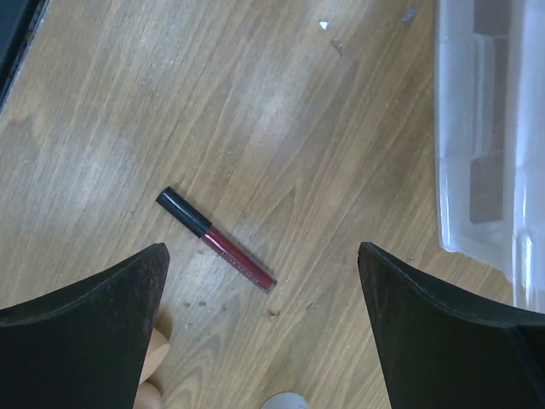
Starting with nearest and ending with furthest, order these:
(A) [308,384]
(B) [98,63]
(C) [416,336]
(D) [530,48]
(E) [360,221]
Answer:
(C) [416,336] < (D) [530,48] < (B) [98,63] < (E) [360,221] < (A) [308,384]

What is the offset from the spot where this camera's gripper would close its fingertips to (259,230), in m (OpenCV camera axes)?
(-0.005, -0.002, 0.094)

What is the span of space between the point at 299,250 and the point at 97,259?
0.14 meters

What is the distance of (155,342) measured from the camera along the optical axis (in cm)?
22.0

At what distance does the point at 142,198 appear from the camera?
223 mm

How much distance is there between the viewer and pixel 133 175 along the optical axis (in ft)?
0.72

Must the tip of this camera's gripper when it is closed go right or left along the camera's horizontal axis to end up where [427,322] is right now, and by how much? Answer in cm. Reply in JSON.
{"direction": "right", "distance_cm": 4.4}

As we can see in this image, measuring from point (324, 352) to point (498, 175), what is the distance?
186 mm

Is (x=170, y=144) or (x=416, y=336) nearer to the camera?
(x=416, y=336)

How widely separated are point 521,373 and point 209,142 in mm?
202

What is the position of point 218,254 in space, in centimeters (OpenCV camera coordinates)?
(-4.0, 3.4, 23.4)

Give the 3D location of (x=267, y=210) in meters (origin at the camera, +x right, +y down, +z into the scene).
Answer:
(-0.005, 0.003, 0.241)

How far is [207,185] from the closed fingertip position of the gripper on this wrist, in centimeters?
9.6

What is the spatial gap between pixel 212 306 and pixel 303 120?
5.93 inches

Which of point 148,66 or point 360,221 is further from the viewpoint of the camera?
point 360,221

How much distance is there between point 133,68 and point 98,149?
5.5 cm

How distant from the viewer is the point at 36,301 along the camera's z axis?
87 millimetres

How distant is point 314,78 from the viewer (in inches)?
8.98

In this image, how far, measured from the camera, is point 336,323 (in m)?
0.27

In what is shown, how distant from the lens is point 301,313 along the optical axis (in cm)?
26.5

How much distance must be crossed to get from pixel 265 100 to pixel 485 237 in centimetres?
18.3

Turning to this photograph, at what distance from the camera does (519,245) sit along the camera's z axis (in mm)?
198

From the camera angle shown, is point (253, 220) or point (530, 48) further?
point (253, 220)

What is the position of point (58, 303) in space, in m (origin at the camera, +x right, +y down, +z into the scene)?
(-0.054, 0.024, 0.083)

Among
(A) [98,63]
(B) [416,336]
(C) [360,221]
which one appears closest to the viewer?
(B) [416,336]

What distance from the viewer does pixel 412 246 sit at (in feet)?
0.89

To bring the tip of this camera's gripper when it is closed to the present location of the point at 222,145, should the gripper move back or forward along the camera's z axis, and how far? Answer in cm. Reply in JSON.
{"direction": "forward", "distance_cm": 7.7}
